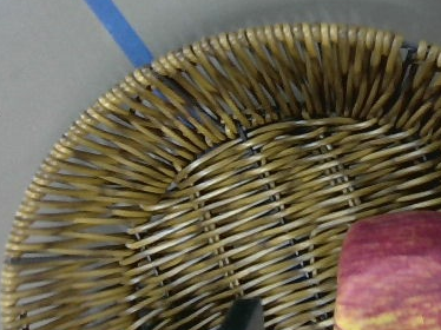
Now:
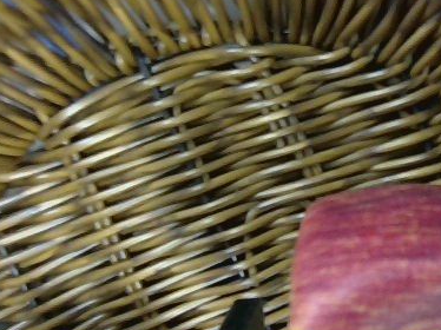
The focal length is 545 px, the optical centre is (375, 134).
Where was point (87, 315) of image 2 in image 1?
[203, 303]
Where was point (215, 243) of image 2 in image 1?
[289, 253]
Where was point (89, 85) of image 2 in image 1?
[207, 146]
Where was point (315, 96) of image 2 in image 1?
[355, 150]
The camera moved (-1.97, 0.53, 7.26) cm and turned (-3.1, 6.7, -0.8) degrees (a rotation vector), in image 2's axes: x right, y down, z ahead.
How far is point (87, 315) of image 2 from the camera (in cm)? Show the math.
Match in image 1: (203, 303)
Lens distortion: small
Without the rotation = (203, 303) rotated by (3.1, -6.7, 0.8) degrees = (131, 275)
Shift in x = 131 - 87 = 44 px
Pixels from centre = 131 - 375 = -244 px
Depth = (focal length * move right - pixels from centre * move ahead) / shift = (545 * (-1.97) - (-244) * 7.26) / 44 = (-1073.65 - (-1771.44)) / 44 = 697.79 / 44 = 15.9 cm
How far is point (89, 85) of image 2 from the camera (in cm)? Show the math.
Match in image 1: (207, 146)
Lens distortion: small
Without the rotation = (207, 146) rotated by (3.1, -6.7, 0.8) degrees = (134, 113)
Shift in x = 134 - 89 = 45 px
Pixels from centre = 134 - 375 = -241 px
Depth = (focal length * move right - pixels from centre * move ahead) / shift = (545 * (-1.97) - (-241) * 7.26) / 45 = (-1073.65 - (-1749.66)) / 45 = 676.01 / 45 = 15.0 cm
